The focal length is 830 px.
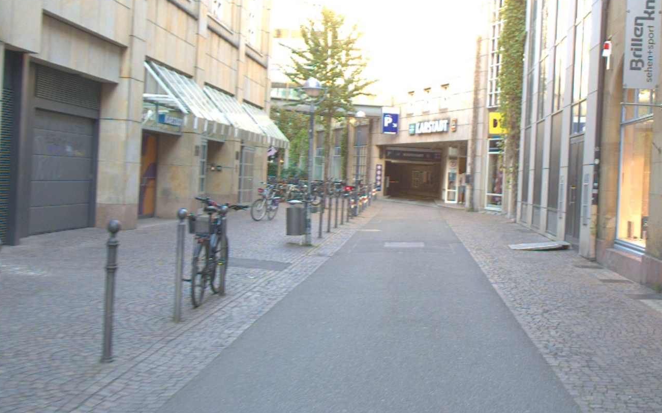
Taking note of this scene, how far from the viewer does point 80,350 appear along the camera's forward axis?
7019 mm

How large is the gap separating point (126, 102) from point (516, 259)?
9149 millimetres

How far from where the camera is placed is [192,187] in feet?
78.4

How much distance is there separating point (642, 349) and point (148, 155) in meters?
18.0

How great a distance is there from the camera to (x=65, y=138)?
17276 millimetres

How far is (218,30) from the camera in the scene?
26188mm

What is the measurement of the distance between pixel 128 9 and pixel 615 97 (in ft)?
34.2

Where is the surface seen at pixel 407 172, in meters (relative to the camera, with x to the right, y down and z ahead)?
(5.64, -2.42, 61.44)

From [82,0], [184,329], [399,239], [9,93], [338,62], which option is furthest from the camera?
[338,62]

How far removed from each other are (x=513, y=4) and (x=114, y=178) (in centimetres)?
1655

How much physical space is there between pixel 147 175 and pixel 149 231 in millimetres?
4020

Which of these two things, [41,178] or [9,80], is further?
[41,178]

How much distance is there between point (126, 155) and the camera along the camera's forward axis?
18684 mm

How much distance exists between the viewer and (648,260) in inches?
473

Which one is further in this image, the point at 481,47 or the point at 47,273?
the point at 481,47

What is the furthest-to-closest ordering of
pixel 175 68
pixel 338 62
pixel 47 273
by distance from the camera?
pixel 338 62 → pixel 175 68 → pixel 47 273

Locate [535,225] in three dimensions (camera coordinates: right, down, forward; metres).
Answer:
(6.07, 0.54, 24.62)

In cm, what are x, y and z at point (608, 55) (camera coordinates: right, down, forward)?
(521, -271, 1540)

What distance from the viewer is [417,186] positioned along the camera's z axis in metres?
59.3

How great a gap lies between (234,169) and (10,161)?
15.2 meters

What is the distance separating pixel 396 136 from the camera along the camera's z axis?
4930 centimetres

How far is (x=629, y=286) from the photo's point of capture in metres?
12.1

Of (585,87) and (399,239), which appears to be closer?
(585,87)
